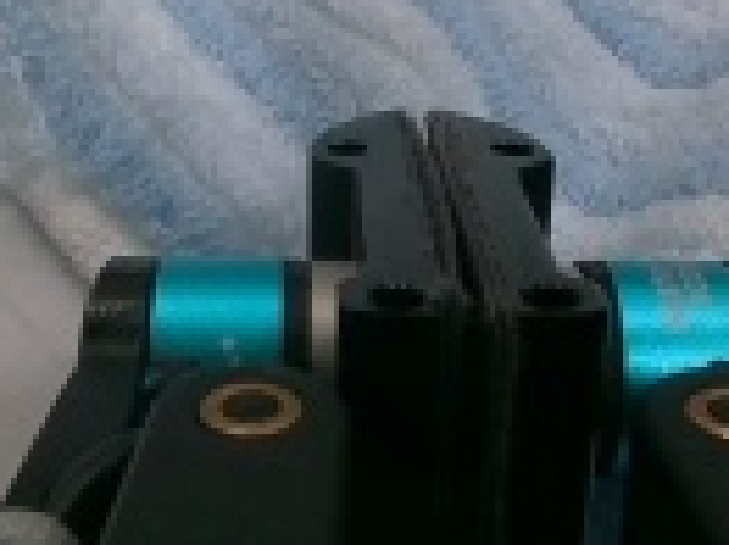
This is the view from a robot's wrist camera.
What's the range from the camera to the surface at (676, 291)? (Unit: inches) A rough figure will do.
about 3in

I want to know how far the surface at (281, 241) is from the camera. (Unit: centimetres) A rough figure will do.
about 11cm

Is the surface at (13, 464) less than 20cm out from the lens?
yep

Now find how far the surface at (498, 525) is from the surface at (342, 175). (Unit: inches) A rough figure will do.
about 1in

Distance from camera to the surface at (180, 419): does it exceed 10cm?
nope

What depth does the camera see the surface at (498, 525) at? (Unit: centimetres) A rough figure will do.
about 8cm

